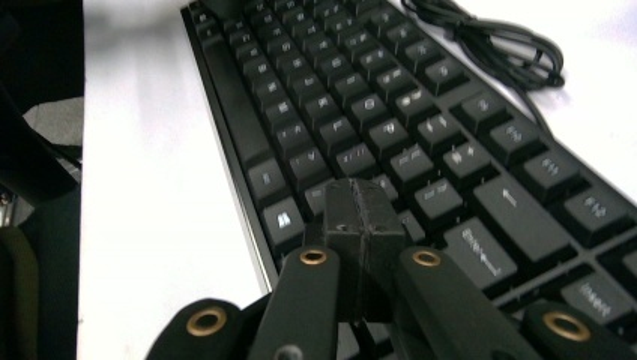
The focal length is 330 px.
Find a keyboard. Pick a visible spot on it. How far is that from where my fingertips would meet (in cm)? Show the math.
Where the fingertips would meet: at (343, 199), depth ≈ 11.2 cm
Keyboard: at (346, 99), depth ≈ 16.4 cm
Ahead = object depth − fingertip depth = 16.4 − 11.2 = 5.2 cm
Right of the fingertips ≈ 0.5 cm
Down from the fingertips ≈ -4.7 cm
Distance = √(ahead² + right² + down²) = √(5.2² + 0.5² + (-4.7)²) = 7.0 cm
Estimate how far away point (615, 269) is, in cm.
10.0
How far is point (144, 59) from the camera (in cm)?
26.1
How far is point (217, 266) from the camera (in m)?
0.151
